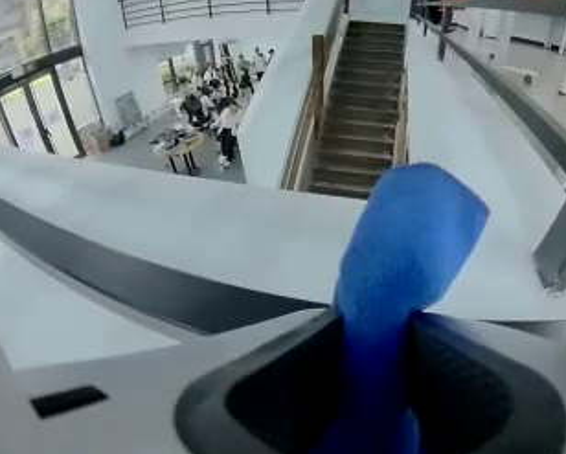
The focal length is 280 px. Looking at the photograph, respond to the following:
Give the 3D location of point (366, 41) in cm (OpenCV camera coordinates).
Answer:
(138.5, -344.4, 424.7)

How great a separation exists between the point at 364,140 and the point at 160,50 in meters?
8.08

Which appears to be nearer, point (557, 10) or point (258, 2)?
point (557, 10)

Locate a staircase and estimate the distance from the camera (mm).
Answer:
(364, 111), 3986 mm

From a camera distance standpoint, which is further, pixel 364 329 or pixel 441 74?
pixel 441 74

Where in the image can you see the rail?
[111, 263]

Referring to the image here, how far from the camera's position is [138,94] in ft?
25.85

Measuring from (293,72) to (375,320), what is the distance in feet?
11.56

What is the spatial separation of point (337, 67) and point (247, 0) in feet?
9.62

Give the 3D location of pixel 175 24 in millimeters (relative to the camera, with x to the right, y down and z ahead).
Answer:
(-3023, -4800, 5974)

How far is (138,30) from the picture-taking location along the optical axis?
641.9 cm

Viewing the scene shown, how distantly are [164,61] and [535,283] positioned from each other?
1125.0 cm

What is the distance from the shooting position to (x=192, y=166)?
5.73m

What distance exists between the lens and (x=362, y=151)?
12.684ft

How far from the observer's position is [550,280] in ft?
0.77

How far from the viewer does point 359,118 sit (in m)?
3.99

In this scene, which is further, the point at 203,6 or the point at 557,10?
the point at 203,6

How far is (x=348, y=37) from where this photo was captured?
14.379 ft

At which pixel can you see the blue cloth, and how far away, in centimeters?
(396, 304), 9.8 centimeters

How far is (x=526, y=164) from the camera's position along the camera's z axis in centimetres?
42.6
